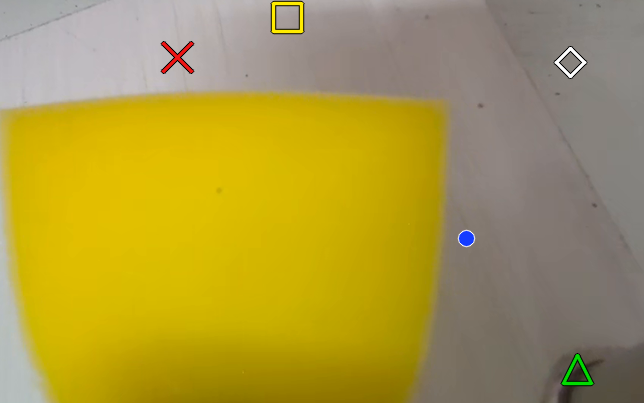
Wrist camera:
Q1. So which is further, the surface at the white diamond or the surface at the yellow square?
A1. the surface at the white diamond

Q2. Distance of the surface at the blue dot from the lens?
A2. approx. 152 millimeters

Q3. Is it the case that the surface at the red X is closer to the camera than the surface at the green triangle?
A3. no

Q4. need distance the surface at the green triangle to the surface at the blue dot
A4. approx. 36 millimeters

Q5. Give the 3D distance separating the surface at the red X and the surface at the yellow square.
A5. approx. 44 millimeters

